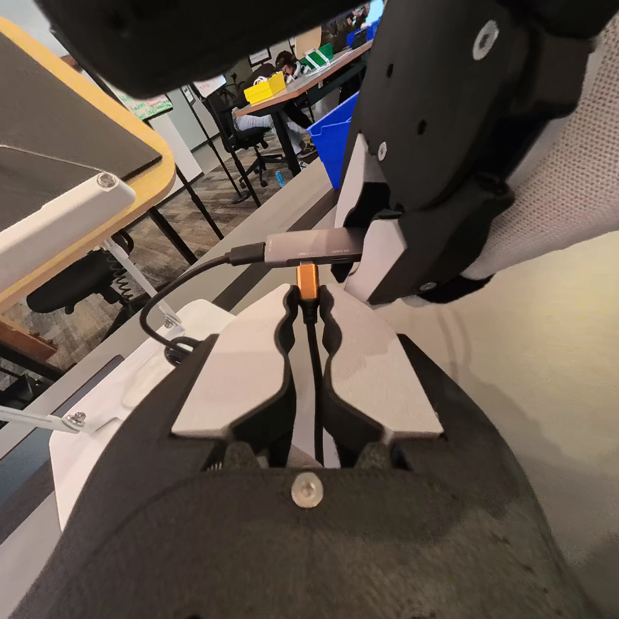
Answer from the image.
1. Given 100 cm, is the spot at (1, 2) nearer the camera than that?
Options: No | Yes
No
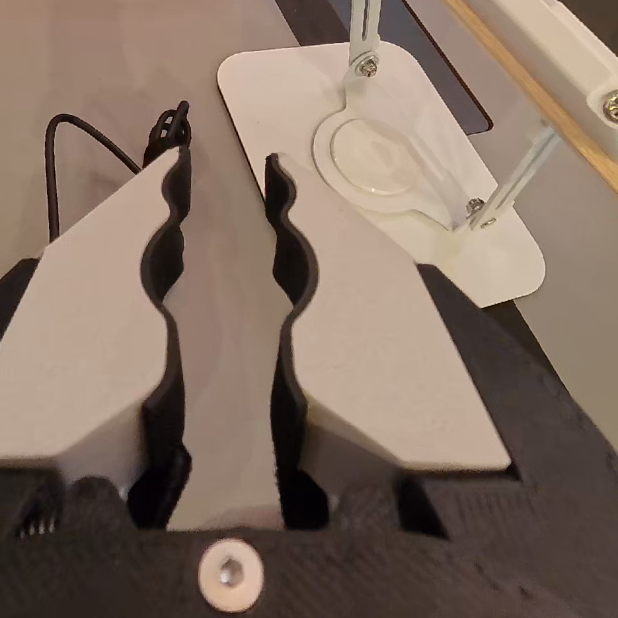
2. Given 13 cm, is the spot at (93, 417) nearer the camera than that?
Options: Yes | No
Yes
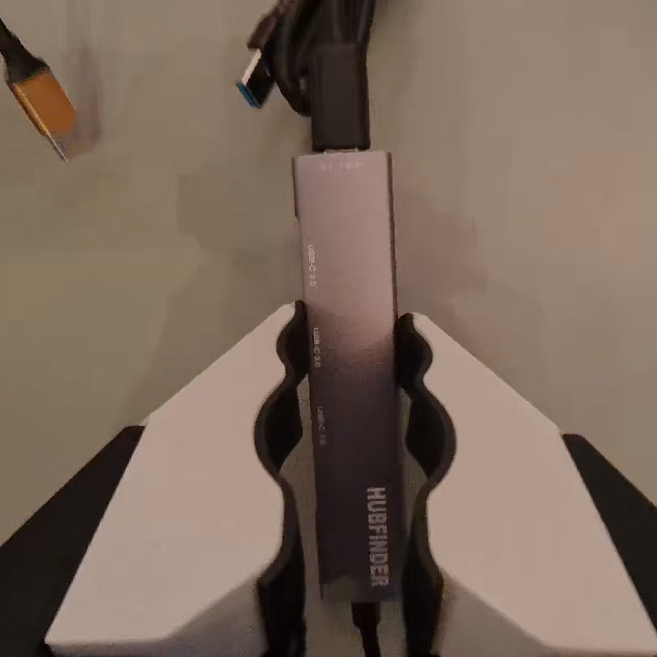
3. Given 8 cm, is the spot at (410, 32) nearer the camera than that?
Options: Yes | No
No
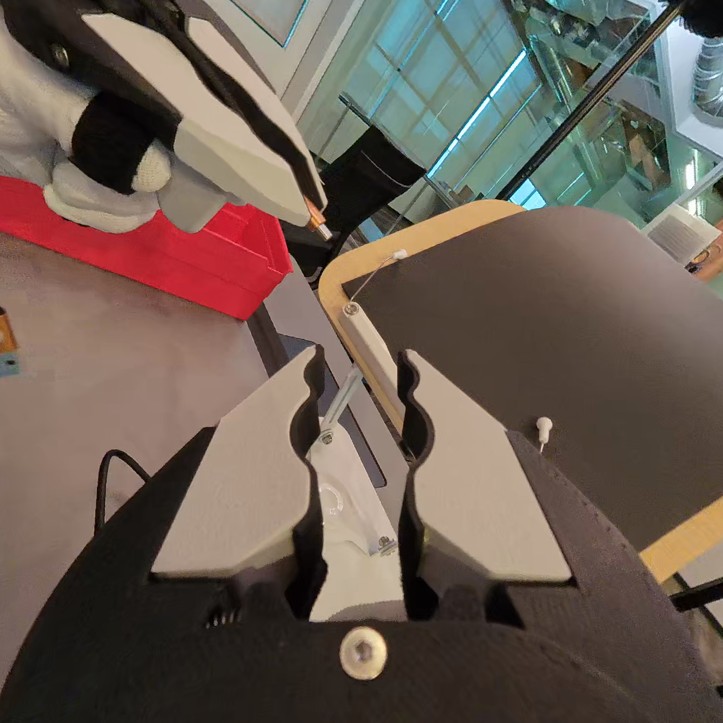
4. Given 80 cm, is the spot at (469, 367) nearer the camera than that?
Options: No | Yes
Yes
